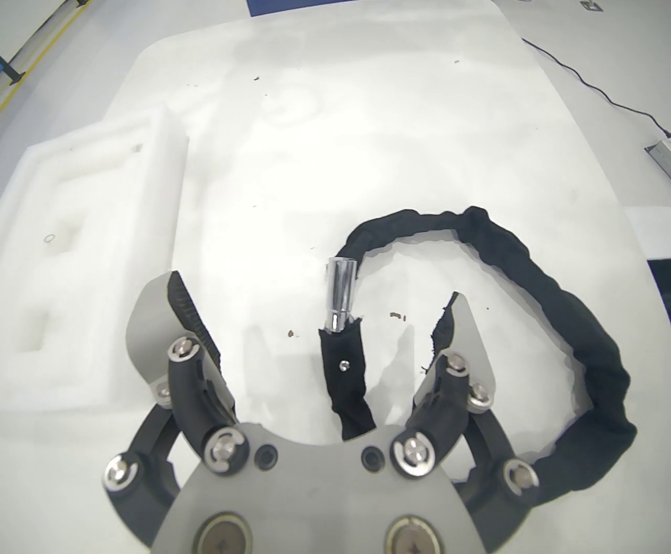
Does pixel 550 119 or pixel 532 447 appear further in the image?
pixel 550 119

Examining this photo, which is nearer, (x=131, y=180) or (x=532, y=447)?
(x=532, y=447)

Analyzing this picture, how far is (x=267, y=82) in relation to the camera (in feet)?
1.045

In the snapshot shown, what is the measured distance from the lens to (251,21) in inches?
15.45

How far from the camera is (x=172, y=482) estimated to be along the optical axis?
7.0 centimetres

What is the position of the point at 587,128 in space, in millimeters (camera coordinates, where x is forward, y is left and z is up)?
(231, -275, 158)

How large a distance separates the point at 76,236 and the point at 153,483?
0.262 meters

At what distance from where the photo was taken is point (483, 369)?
0.085 m

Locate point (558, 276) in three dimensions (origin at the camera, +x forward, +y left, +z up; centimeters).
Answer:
(18.2, -18.1, 0.4)

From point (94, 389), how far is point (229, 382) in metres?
0.089

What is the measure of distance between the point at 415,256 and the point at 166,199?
0.242 m

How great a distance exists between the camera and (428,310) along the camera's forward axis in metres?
0.187

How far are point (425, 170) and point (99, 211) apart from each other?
0.314 m

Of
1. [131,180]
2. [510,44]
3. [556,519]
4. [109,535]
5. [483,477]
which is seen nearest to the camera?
[483,477]

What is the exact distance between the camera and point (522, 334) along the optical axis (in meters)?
0.172

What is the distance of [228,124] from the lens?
0.296 m

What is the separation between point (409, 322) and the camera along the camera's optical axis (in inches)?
7.30
